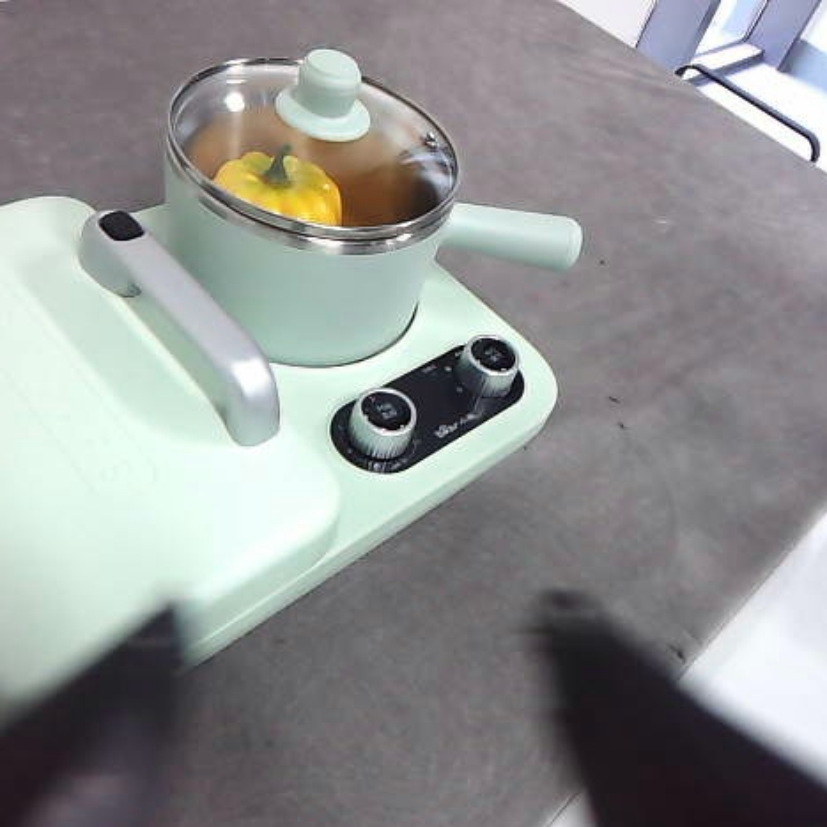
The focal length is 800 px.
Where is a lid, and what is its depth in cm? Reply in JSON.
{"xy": [312, 128], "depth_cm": 39.7}
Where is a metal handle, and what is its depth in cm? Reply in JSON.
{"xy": [186, 328], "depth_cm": 35.0}
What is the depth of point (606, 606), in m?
0.452
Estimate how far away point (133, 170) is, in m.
0.610
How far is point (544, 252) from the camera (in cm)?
46.8
